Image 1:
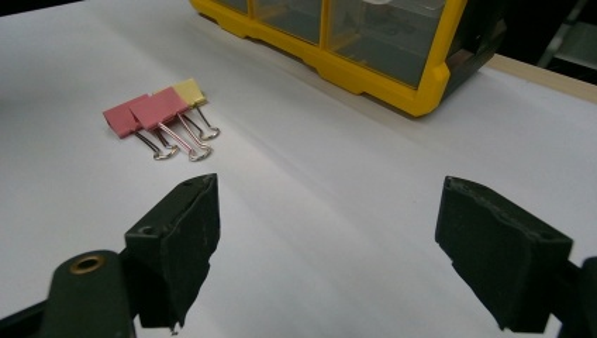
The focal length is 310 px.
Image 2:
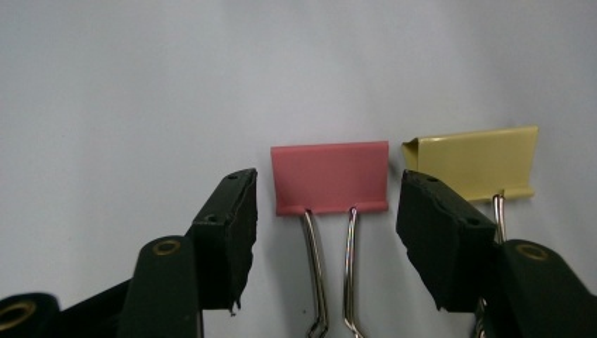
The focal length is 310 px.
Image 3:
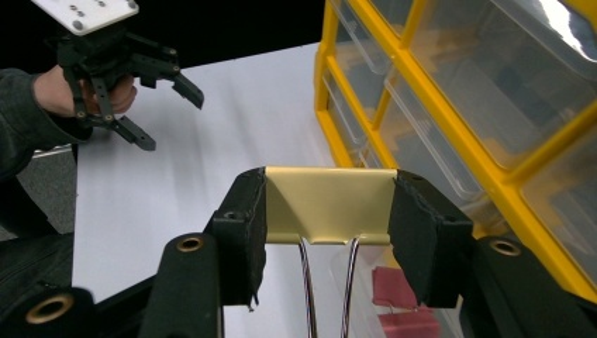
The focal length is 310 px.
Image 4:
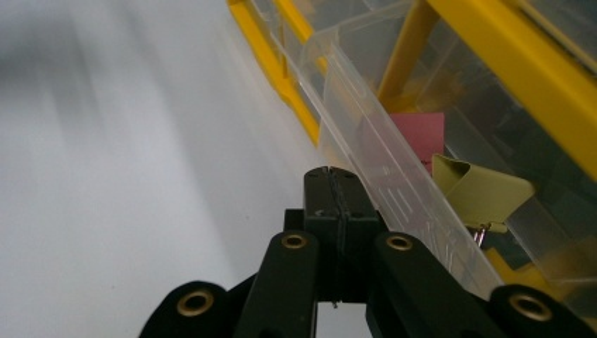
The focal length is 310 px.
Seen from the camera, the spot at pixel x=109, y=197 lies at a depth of twenty-nine centimetres.
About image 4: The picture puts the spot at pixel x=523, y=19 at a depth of eight centimetres.
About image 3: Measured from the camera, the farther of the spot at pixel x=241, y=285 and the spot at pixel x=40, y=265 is the spot at pixel x=40, y=265.
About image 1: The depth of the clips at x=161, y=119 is twenty-six centimetres.
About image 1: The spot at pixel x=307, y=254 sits nineteen centimetres from the camera.
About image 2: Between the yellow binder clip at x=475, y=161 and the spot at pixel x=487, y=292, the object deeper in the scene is the yellow binder clip at x=475, y=161.
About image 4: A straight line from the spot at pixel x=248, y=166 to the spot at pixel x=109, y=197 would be thirteen centimetres long.
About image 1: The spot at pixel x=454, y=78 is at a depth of twenty-seven centimetres.
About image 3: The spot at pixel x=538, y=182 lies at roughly fifteen centimetres from the camera.
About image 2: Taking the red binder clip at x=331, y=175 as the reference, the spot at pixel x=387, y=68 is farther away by four centimetres.
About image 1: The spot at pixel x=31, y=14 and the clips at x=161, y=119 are forty-one centimetres apart.
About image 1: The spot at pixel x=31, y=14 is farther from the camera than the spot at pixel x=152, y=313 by forty centimetres.
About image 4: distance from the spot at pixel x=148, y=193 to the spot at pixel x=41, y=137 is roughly fourteen centimetres
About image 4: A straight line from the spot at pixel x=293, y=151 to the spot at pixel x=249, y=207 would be seven centimetres long.
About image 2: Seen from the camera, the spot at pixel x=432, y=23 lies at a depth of fifteen centimetres.
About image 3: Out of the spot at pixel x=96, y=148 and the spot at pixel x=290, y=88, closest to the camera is the spot at pixel x=96, y=148.
